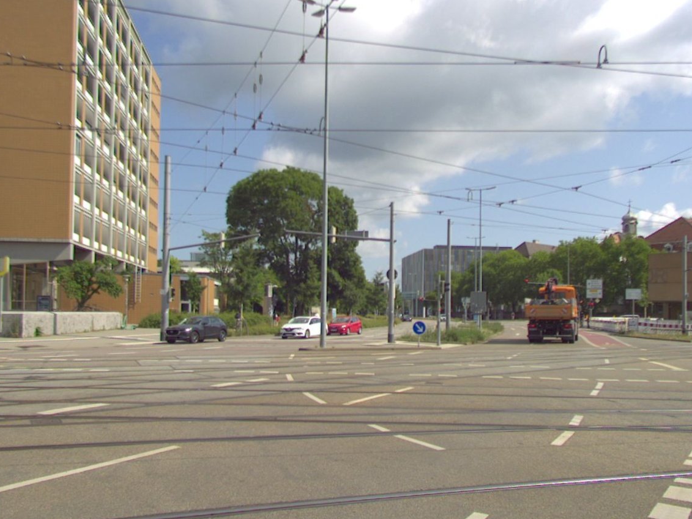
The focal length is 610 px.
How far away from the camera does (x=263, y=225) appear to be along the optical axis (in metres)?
76.0

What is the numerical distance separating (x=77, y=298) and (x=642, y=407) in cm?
5163

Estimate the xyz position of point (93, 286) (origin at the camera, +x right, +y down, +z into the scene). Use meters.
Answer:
(-23.18, 2.42, 55.37)

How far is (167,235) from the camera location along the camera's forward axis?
36.4 meters

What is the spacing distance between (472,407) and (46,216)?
177 ft

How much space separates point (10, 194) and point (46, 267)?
23.4 feet

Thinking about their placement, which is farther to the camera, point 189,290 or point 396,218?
point 189,290

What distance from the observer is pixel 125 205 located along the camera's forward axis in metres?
77.0

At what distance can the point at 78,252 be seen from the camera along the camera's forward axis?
2326 inches

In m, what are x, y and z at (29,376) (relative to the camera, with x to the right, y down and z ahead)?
(-8.40, 3.01, 15.82)

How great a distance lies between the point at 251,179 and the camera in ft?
262

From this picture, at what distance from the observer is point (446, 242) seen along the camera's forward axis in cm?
3760

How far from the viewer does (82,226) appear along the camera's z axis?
198ft

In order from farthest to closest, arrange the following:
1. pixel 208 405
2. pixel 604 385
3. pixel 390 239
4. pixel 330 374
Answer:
pixel 390 239 → pixel 330 374 → pixel 604 385 → pixel 208 405

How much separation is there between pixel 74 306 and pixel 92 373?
46.5 metres

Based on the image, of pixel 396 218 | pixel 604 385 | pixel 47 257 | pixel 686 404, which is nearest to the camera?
pixel 686 404

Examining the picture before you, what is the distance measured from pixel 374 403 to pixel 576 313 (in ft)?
90.2

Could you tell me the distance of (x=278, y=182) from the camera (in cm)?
7660

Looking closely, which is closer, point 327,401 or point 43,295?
point 327,401

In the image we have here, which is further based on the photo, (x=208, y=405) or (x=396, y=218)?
(x=396, y=218)

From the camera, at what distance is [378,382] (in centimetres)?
1491

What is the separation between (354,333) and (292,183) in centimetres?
3521

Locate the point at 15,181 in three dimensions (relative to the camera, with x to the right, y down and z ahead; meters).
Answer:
(-30.25, -6.92, 55.42)
